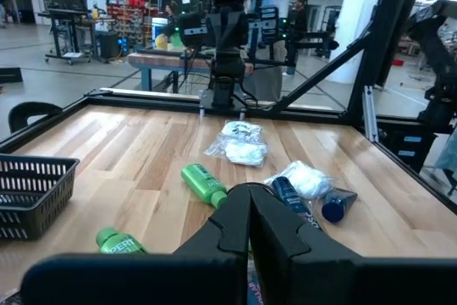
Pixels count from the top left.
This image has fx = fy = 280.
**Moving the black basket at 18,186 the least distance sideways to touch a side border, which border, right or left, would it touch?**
left

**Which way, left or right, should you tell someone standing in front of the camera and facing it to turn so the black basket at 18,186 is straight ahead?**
right

